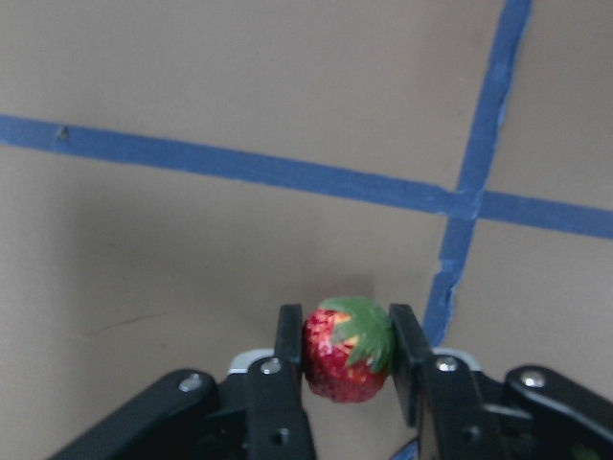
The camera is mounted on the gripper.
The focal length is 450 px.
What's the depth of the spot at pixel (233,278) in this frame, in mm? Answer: 157mm
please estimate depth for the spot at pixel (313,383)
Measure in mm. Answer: 136mm
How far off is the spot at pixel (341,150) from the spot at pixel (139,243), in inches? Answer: 3.0in
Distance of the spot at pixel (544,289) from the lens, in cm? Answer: 15.7cm
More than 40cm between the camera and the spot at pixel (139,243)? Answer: No
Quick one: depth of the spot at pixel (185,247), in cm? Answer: 15.4cm
